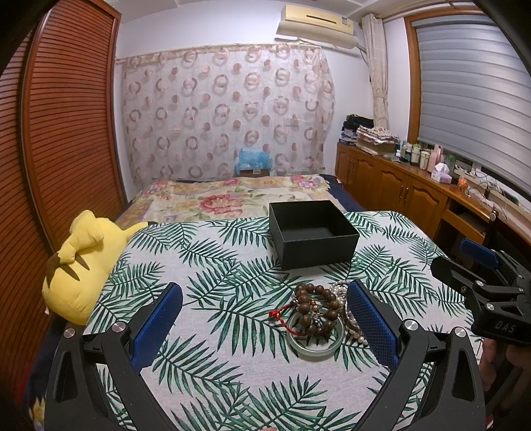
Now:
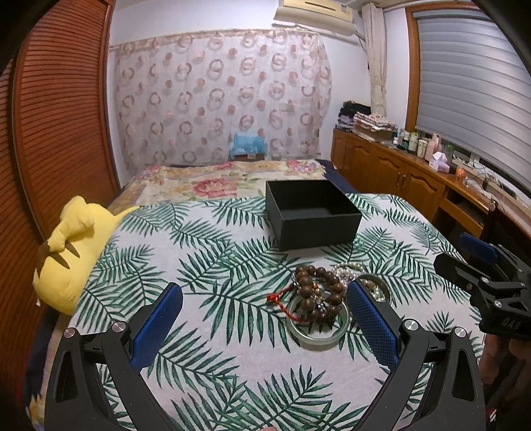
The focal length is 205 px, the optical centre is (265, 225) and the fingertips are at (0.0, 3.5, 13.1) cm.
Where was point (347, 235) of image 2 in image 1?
[345, 254]
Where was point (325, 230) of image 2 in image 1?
[324, 250]
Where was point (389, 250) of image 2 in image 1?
[386, 267]
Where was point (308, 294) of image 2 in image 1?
[306, 311]
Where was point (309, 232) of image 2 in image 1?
[308, 253]
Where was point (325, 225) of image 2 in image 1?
[324, 245]
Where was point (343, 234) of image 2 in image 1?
[341, 254]
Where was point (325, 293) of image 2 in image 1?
[322, 310]
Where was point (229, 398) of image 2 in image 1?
[233, 402]
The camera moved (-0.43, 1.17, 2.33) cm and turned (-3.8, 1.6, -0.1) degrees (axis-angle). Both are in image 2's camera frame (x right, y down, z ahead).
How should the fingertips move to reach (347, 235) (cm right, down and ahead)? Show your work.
Match in image 1: (345, 254)
Lens distortion: small
Corrected for the turn = (345, 254) rotated by (3.8, -1.6, 0.1) degrees = (338, 240)
Shift in x = 338 - 347 = -9 px, too small to triangulate
Depth: about 30.3 cm
Right of the camera: about 12.9 cm
Down from the camera: about 1.5 cm
Offset = (right, down, depth) - fingertips = (12.9, 1.5, 30.3) - (0.0, 3.5, 13.1) = (12.9, -2.0, 17.2) cm
Between the fingers? no
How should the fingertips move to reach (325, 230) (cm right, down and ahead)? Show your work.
Match in image 1: (324, 250)
Lens distortion: small
Corrected for the turn = (324, 250) rotated by (3.8, -1.6, 0.1) degrees = (317, 236)
Shift in x = 317 - 325 = -8 px, too small to triangulate
Depth: about 28.6 cm
Right of the camera: about 8.6 cm
Down from the camera: about 0.7 cm
Offset = (right, down, depth) - fingertips = (8.6, 0.7, 28.6) - (0.0, 3.5, 13.1) = (8.6, -2.8, 15.5) cm
Between the fingers? no
